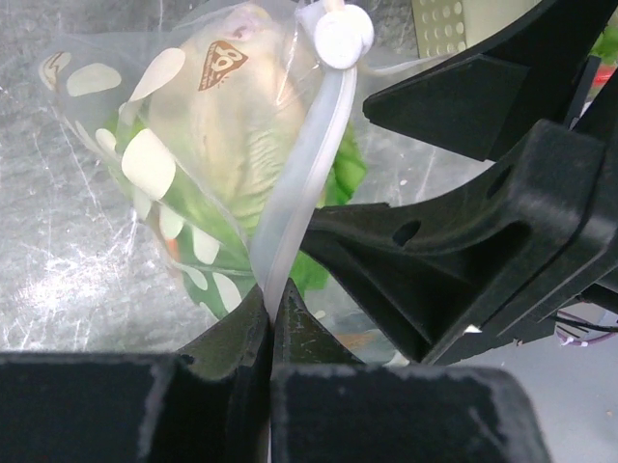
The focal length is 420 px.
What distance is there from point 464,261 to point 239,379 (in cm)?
7.6

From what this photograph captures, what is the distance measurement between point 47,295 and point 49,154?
12.3 centimetres

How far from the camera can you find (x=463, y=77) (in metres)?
0.170

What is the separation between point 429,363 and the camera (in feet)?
0.479

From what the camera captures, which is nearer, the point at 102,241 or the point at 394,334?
the point at 394,334

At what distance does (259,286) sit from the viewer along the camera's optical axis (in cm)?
12.8

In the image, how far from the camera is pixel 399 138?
1.406ft

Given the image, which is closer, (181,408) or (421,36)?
(181,408)

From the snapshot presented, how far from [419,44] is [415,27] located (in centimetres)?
1.7

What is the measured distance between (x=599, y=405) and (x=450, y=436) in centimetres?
86.0

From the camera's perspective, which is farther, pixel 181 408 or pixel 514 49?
pixel 514 49

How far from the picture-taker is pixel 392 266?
140 millimetres

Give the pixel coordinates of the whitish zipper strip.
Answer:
(297, 222)

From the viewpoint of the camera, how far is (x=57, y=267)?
0.351 meters

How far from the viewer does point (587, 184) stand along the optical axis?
81mm

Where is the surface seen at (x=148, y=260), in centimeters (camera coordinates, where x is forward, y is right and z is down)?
(37.6, -14.7, 2.7)

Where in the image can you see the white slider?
(343, 35)

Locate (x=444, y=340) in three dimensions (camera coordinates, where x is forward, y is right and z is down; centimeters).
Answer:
(13.3, 4.3, 3.4)

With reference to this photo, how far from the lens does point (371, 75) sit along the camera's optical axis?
39.7 cm
